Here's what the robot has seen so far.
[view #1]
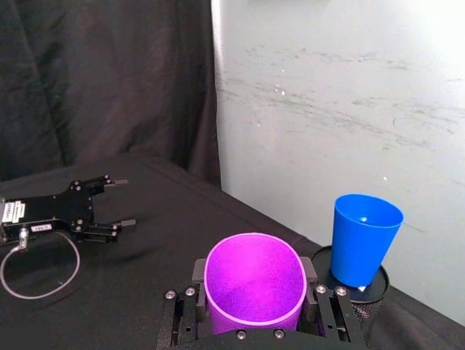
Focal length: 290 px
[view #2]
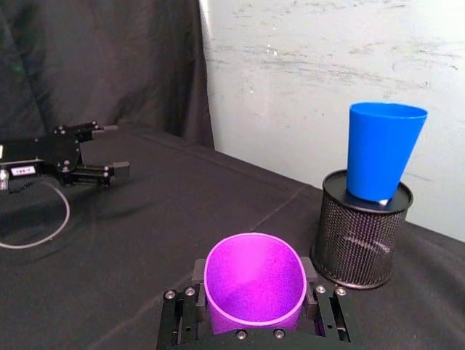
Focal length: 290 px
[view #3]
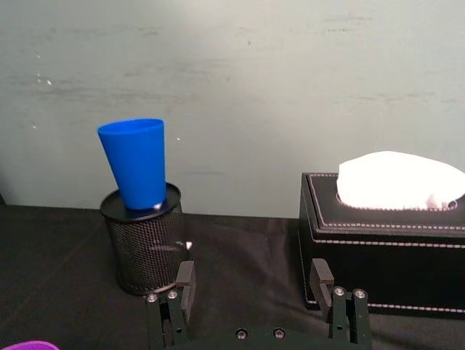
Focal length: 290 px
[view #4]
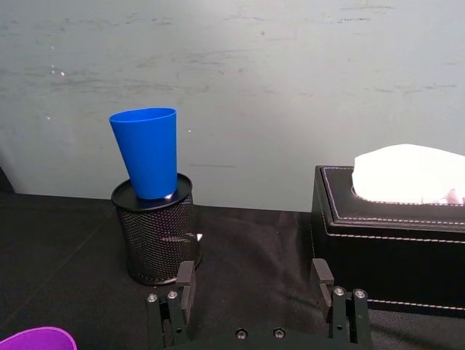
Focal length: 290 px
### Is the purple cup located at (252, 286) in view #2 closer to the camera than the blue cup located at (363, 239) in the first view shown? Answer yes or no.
Yes

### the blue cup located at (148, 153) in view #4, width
2.0 inches

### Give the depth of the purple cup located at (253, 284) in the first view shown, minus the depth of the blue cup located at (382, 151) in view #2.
-2.8 inches

